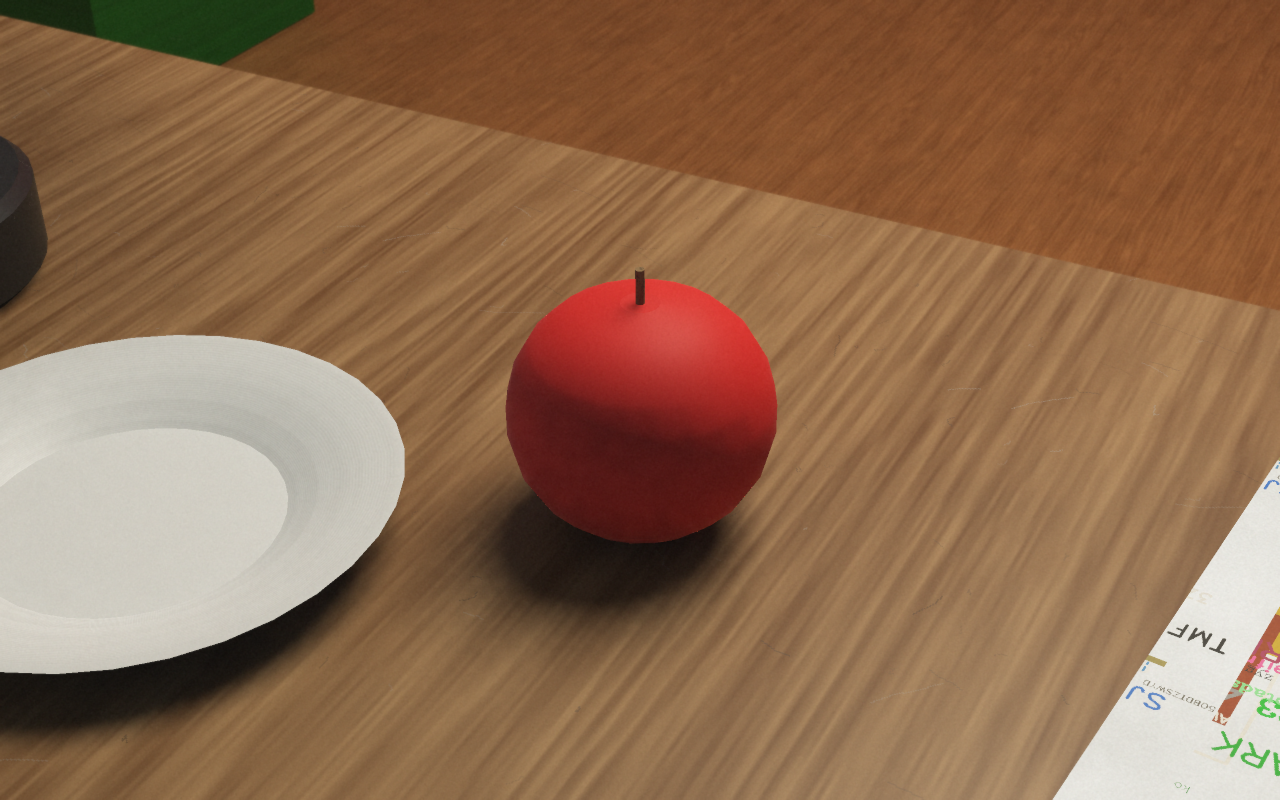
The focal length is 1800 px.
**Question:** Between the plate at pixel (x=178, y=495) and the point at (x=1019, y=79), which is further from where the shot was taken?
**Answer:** The point at (x=1019, y=79).

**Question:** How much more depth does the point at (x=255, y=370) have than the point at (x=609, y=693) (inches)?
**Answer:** 4.0 in.

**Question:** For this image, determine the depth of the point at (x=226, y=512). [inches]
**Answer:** 20.1 in.

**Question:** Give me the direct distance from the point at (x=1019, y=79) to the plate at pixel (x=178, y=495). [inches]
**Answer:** 90.1 in.

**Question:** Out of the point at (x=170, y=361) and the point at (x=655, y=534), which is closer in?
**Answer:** The point at (x=655, y=534).

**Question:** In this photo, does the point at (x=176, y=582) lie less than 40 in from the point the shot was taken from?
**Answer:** Yes.

